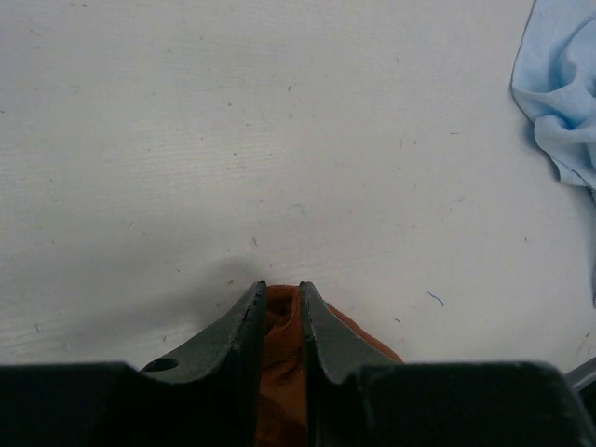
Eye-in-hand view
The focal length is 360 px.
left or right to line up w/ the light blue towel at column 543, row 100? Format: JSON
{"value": "right"}
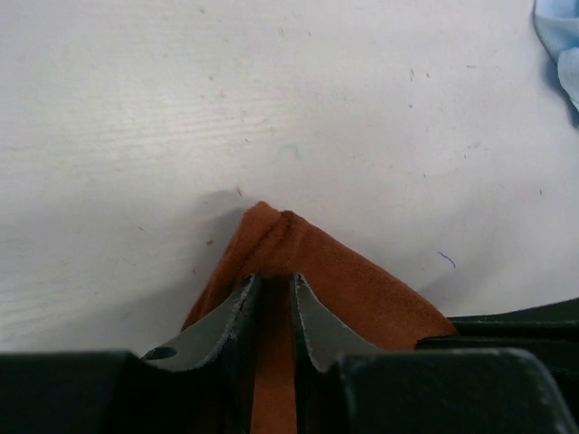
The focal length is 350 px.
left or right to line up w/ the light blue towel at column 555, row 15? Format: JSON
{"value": "right"}
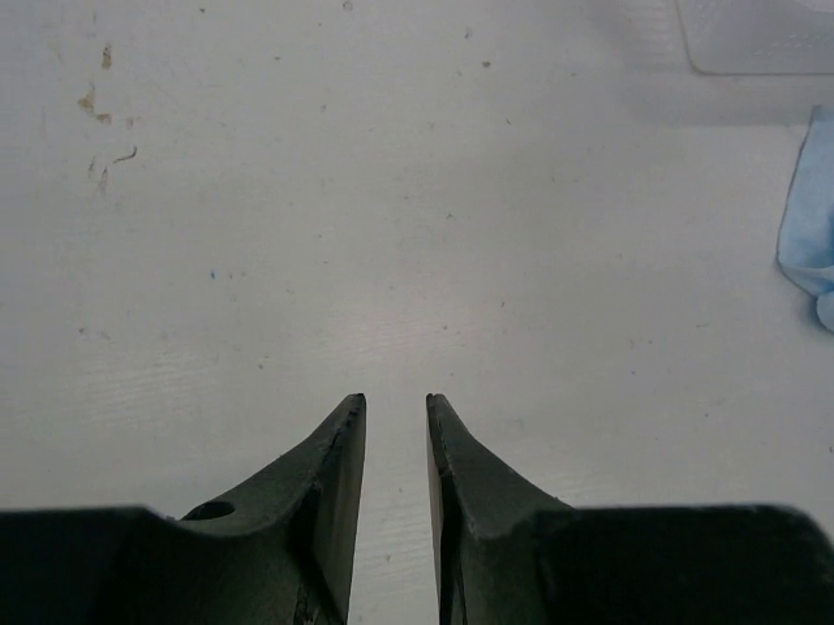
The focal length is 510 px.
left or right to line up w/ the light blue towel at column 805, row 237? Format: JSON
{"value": "right"}
